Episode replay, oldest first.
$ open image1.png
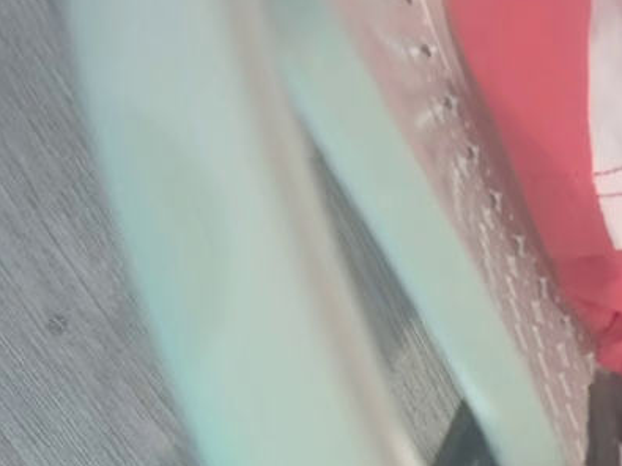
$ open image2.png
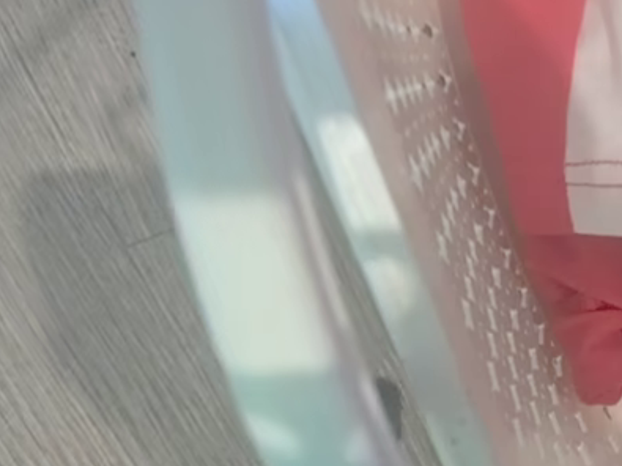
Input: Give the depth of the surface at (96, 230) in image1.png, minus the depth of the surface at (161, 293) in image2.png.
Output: 185 mm
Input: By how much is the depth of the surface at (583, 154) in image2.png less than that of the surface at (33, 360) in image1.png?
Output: 300 mm
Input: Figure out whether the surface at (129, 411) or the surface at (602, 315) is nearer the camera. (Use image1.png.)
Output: the surface at (602, 315)
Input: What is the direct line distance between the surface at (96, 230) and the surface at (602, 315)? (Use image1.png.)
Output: 325 mm
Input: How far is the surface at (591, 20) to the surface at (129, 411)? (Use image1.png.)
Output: 363 mm
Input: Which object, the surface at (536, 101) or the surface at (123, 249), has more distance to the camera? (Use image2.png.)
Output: the surface at (123, 249)
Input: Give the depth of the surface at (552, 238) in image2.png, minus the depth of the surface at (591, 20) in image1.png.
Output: 22 mm
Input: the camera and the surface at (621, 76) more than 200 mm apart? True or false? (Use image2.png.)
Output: false
